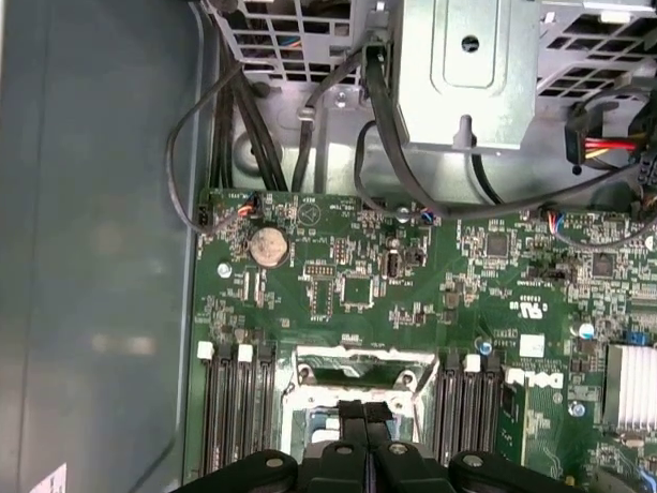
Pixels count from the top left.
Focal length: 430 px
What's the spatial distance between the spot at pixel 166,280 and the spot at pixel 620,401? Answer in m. 0.237 meters
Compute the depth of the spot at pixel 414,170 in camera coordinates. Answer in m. 0.243 meters
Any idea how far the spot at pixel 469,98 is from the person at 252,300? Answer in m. no person visible
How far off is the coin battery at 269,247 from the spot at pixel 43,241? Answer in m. 0.119 meters
